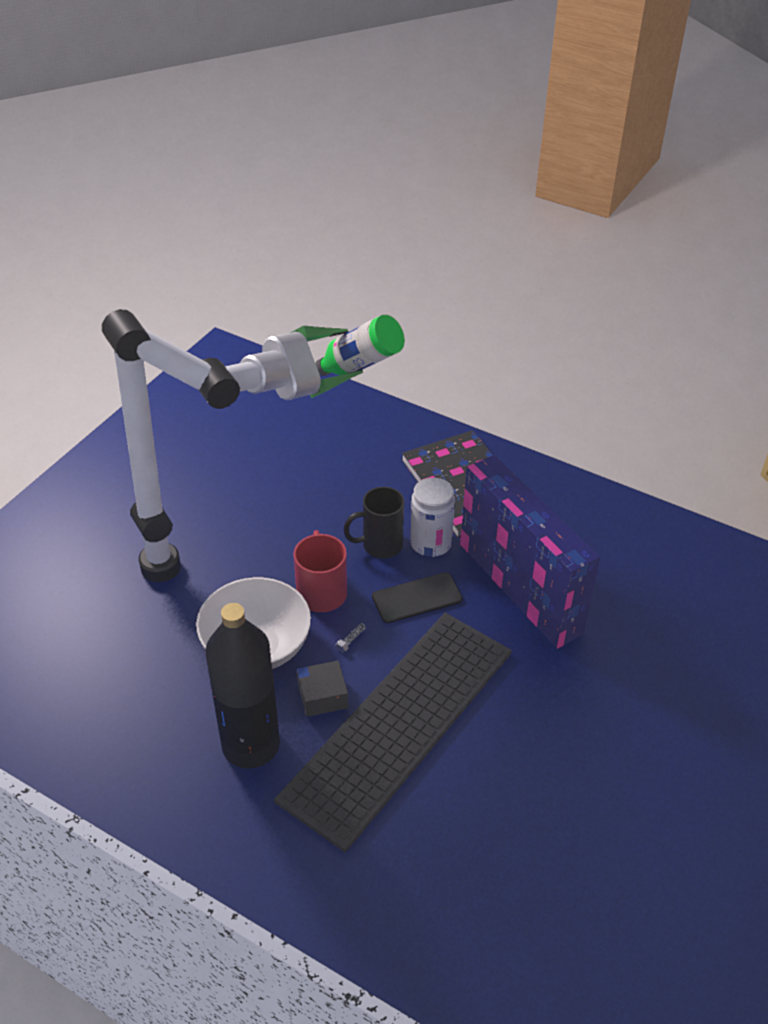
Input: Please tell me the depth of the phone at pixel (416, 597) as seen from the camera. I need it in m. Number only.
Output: 1.89
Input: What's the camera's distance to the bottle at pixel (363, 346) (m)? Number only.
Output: 1.80
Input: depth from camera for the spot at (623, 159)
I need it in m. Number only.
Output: 3.81
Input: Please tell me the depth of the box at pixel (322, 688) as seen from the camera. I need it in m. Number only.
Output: 1.72
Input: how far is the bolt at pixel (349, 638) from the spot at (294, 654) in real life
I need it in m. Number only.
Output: 0.10
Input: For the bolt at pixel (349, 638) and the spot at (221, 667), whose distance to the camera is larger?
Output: bolt at pixel (349, 638)
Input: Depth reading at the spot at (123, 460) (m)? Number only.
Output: 2.13
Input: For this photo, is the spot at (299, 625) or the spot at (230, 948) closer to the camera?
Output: spot at (230, 948)
